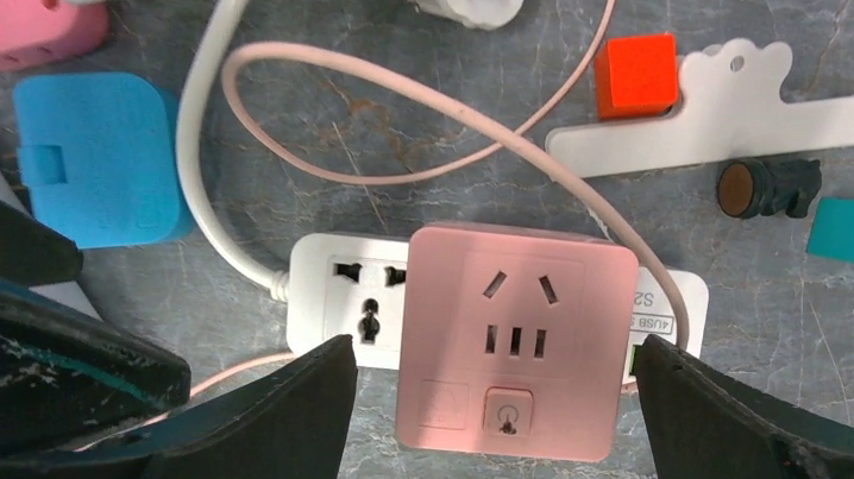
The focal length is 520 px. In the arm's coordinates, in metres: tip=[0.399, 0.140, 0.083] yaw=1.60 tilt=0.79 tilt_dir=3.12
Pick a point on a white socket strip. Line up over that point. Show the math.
White socket strip: pixel (345, 297)
Going straight down, the gripper lands at: (496, 344)
Error right in the image ≈ -0.055 m
Error up in the image ≈ 0.009 m
Image right, in the arm's axes = (cos(yaw), sin(yaw)) = (cos(1.60), sin(1.60)) = (-0.029, 1.000)
Image up, in the arm's axes = (-sin(yaw), cos(yaw)) = (-1.000, -0.029)
Move = error right × image right + error up × image up = -0.055 × (-0.029, 1.000) + 0.009 × (-1.000, -0.029) = (-0.007, -0.055) m
Target = tip + move = (0.399, 0.140) + (-0.007, -0.055) = (0.392, 0.085) m
Length of the move = √((-0.007)² + (-0.055)²) = 0.055 m
Lined up already (within 0.02 m)? 0.055 ≥ 0.02, so no
